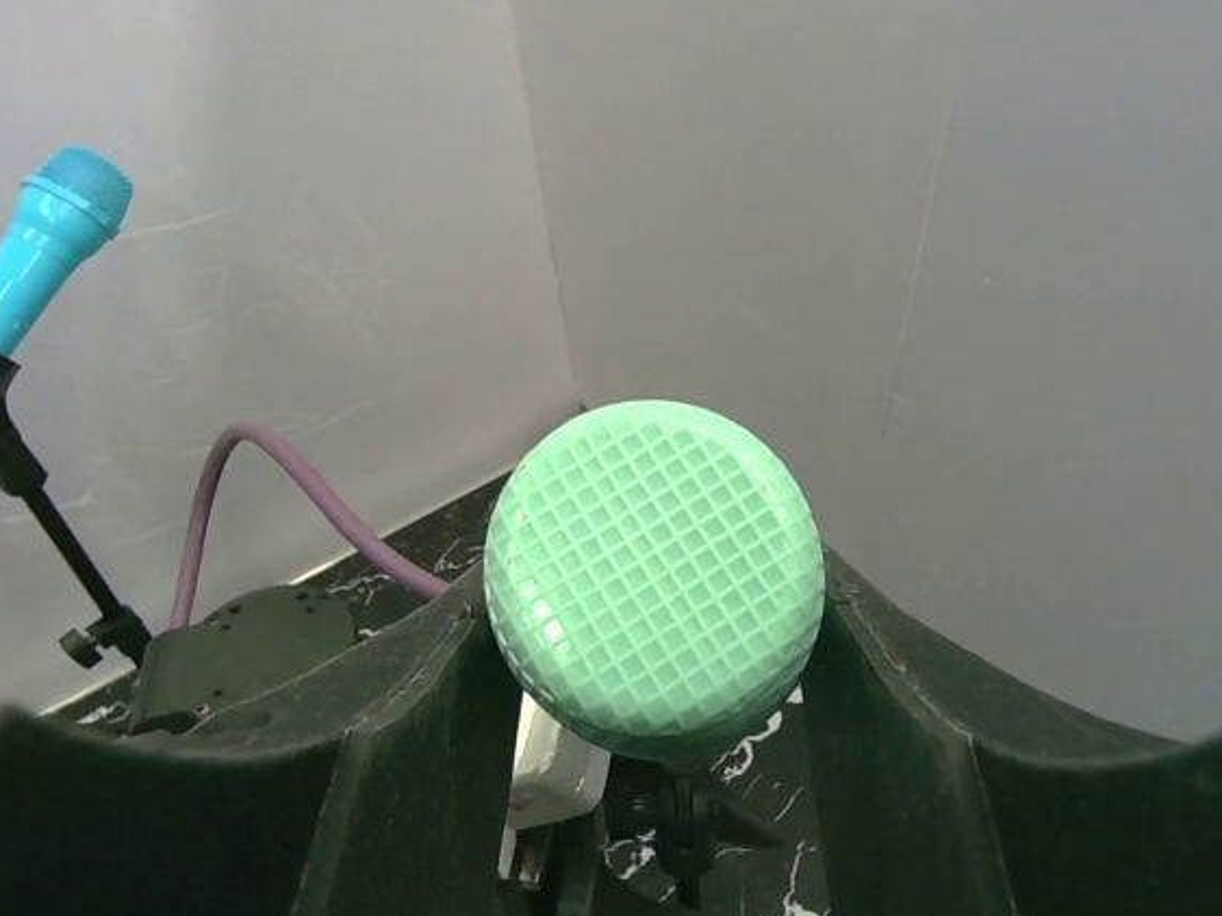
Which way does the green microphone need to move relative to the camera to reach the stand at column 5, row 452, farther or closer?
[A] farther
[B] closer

[A] farther

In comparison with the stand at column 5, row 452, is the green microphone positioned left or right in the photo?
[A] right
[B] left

[A] right

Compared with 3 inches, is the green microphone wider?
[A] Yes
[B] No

[B] No

